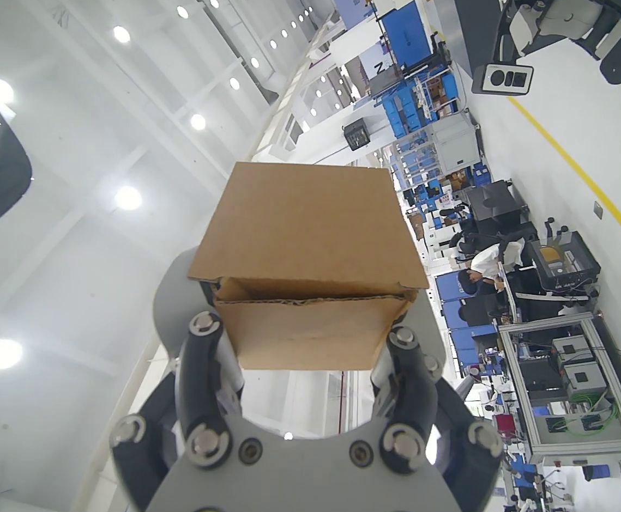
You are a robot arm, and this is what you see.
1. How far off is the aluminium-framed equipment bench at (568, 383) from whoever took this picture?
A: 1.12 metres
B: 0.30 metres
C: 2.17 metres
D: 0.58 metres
C
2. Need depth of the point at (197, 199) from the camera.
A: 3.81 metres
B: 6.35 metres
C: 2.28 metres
B
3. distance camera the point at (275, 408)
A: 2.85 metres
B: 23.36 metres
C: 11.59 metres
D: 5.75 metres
D
